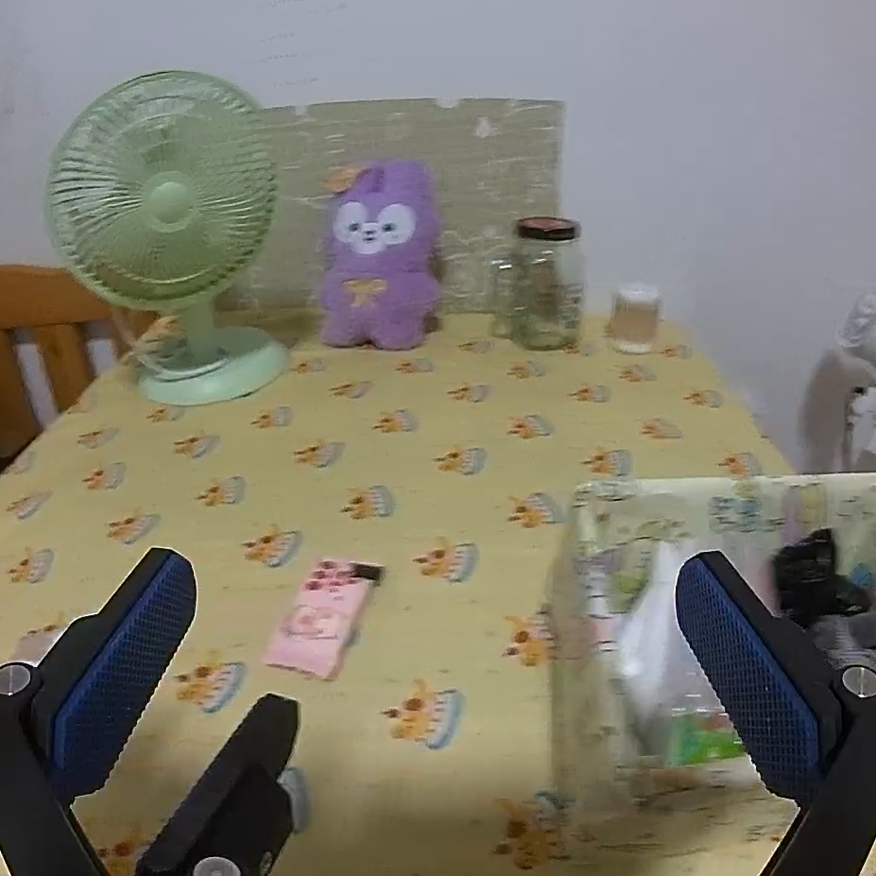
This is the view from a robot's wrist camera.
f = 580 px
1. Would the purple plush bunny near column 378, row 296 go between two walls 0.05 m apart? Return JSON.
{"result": false}
